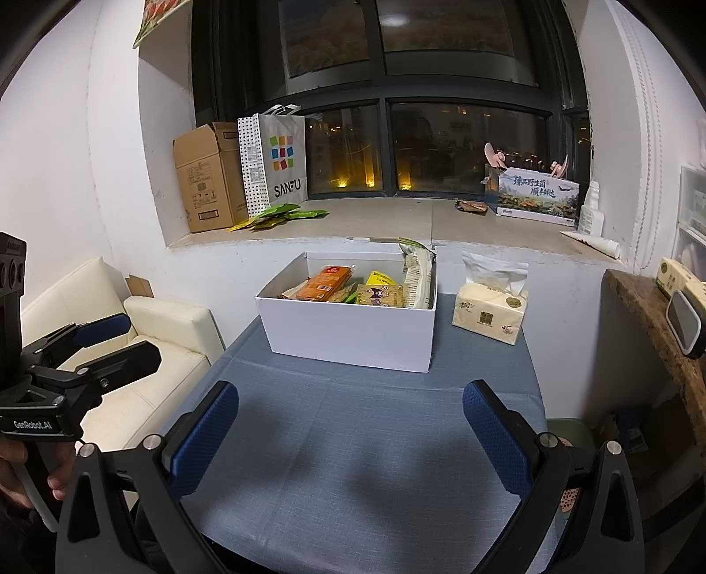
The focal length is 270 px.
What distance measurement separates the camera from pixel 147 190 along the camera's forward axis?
0.72 m

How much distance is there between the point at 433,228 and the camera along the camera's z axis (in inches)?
25.00

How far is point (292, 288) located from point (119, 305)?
1.11 meters

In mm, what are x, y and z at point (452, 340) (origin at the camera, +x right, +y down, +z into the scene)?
(194, 64, 473)

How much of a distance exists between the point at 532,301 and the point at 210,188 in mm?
1050

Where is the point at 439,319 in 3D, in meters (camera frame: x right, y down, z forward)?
(0.186, 0.028, 0.531)

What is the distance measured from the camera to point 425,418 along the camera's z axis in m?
0.34

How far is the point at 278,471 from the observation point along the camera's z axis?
28.9 centimetres

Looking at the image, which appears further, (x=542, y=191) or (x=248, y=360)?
(x=542, y=191)

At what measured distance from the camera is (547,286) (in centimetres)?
51.6

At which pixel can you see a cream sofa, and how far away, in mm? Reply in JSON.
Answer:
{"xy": [174, 371], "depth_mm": 816}

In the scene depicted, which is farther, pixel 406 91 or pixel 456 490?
pixel 406 91

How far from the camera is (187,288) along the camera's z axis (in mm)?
908

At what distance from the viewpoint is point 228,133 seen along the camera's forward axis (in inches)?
29.17

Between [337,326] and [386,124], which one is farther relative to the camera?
[386,124]

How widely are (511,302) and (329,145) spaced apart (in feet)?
3.24

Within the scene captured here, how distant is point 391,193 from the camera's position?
104.6 cm

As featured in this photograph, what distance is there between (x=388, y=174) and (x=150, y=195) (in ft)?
3.04
